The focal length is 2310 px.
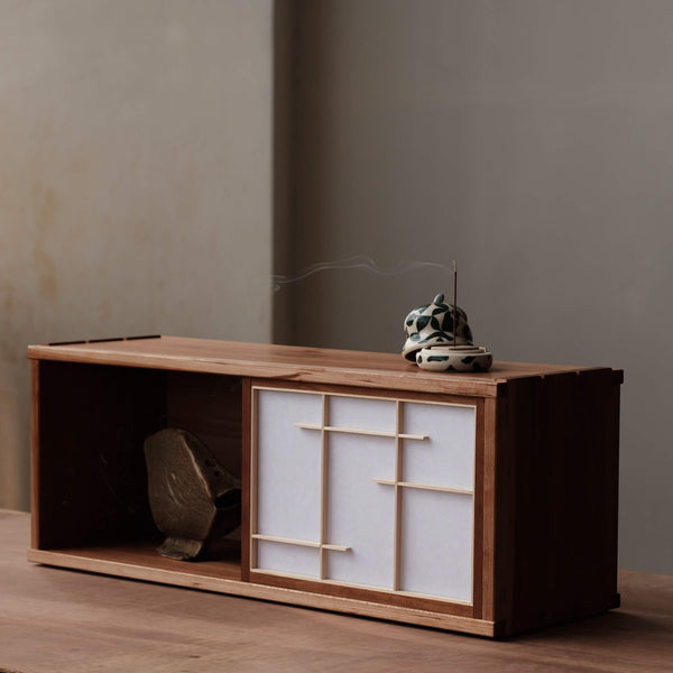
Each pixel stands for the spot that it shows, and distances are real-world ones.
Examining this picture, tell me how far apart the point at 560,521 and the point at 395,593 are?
257 millimetres

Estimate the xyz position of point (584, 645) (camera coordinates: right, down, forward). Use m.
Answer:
(0.34, 0.42, 3.17)

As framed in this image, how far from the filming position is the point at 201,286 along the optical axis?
4.74 meters

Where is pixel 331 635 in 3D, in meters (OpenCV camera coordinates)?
(-0.01, 0.42, 3.22)

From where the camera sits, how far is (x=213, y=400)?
4.24 meters

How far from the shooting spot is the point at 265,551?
11.6 feet

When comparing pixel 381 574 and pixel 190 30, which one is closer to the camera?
pixel 381 574

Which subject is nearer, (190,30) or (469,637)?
(469,637)

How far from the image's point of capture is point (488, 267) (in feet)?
13.8

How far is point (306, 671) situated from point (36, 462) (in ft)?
3.60

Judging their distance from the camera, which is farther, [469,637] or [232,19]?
[232,19]

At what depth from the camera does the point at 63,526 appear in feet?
13.2

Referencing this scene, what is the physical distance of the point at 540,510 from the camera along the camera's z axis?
10.5ft

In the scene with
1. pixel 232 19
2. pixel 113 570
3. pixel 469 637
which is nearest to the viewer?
pixel 469 637

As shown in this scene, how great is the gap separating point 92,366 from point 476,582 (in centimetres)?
114

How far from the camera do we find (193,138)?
15.5ft

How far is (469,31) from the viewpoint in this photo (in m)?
4.21

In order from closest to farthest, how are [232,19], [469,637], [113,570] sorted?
[469,637] < [113,570] < [232,19]

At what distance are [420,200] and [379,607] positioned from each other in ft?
3.96

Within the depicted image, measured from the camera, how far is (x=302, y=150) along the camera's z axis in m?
4.55

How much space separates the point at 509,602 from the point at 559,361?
3.36ft

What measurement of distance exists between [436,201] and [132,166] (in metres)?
0.84

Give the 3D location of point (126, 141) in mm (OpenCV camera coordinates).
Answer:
(-442, -409, 4866)
